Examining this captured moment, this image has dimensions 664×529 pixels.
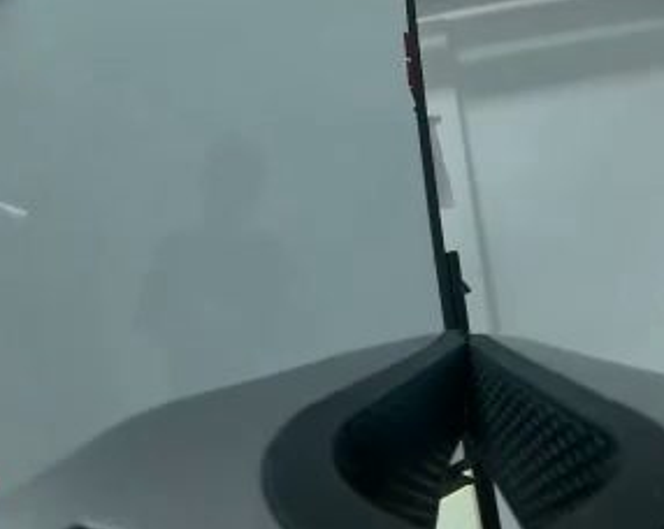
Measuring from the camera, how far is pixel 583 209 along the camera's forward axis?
735 mm

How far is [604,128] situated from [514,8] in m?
0.513

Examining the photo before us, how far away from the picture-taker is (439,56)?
874mm

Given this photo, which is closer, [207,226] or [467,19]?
[207,226]

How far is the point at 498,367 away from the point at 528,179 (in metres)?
0.881

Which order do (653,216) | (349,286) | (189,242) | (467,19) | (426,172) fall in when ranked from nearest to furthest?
(189,242), (349,286), (426,172), (653,216), (467,19)

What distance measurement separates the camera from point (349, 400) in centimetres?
8.0

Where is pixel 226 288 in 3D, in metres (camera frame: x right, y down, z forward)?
(-0.119, 0.029, 0.425)

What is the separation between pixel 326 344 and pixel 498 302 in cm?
57.5

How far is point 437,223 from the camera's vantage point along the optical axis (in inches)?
20.51

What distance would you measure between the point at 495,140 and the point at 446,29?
0.402 meters

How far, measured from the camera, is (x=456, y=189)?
0.862m

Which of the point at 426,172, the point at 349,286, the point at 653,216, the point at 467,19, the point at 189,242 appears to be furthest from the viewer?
the point at 467,19

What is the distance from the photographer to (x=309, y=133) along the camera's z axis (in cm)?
46.9

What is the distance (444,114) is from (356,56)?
1.535 ft

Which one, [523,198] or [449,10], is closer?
[523,198]

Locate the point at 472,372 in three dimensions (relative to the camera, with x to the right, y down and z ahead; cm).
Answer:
(4.2, 3.6, 10.7)

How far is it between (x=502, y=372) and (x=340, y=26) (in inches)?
22.63

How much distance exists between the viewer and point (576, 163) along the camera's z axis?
29.03 inches

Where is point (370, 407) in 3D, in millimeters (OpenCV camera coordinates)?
(7, 31, 79)

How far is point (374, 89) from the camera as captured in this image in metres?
0.507

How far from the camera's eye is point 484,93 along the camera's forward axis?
33.61 inches

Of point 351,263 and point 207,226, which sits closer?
point 207,226
